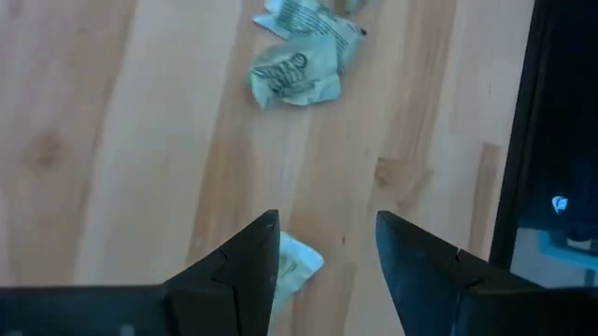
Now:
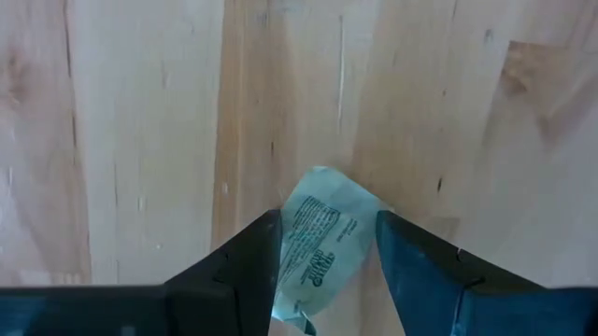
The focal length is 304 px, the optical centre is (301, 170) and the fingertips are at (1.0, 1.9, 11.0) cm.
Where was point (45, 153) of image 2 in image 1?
[54, 206]
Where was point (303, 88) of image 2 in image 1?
[260, 176]
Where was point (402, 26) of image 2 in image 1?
[321, 145]
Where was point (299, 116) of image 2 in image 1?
[256, 194]
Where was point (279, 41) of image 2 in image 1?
[248, 146]
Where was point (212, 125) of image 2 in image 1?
[196, 195]
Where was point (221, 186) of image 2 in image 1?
[196, 239]
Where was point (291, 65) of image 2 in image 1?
[254, 162]
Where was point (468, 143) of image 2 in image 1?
[358, 215]
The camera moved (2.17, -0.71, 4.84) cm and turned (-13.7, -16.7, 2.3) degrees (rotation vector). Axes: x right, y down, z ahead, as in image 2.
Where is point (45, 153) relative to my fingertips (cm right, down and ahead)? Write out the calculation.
Match in image 1: (54, 206)
Lens distortion: small
With the camera's turn undone = (54, 206) rotated by (13.7, 16.7, -2.3) degrees = (176, 139)
Disparity in x = 176 - 45 = 131 px
Pixels from centre = 176 - 301 = -125 px
Depth = (focal length × move right - pixels from centre × move ahead) / disparity = (304 × 2.17 - (-125) × 4.84) / 131 = (659.68 - (-605)) / 131 = 1264.68 / 131 = 9.7 cm
Right of the camera = (x - centre x) × depth / focal length = (45 - 301) × 9.7 / 304 = -8.2 cm
Down from the camera = (y - centre y) × depth / focal length = (153 - 170) × 9.7 / 304 = -0.5 cm
Offset = (right, down, depth) - fingertips = (-8.2, -0.5, 9.7) - (1.0, 1.9, 11.0) = (-9.2, -2.4, -1.3) cm
Between the fingers? no
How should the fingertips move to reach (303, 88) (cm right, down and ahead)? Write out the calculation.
Match in image 1: (260, 176)
Lens distortion: small
With the camera's turn undone = (260, 176) rotated by (13.7, 16.7, -2.3) degrees = (349, 101)
Disparity in x = 349 - 303 = 46 px
Pixels from centre = 349 - 301 = 48 px
Depth = (focal length × move right - pixels from centre × move ahead) / disparity = (304 × 2.17 - 48 × 4.84) / 46 = (659.68 - 232.32) / 46 = 427.36 / 46 = 9.3 cm
Right of the camera = (x - centre x) × depth / focal length = (303 - 301) × 9.3 / 304 = 0.1 cm
Down from the camera = (y - centre y) × depth / focal length = (88 - 170) × 9.3 / 304 = -2.5 cm
Offset = (right, down, depth) - fingertips = (0.1, -2.5, 9.3) - (1.0, 1.9, 11.0) = (-0.9, -4.4, -1.7) cm
Between the fingers? no
